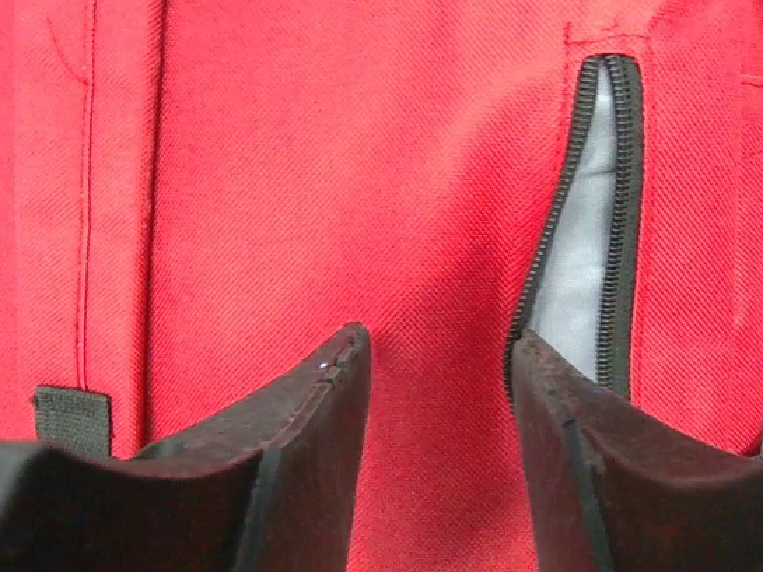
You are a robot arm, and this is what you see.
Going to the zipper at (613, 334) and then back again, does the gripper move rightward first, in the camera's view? Yes
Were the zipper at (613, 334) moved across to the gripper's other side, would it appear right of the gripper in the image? No
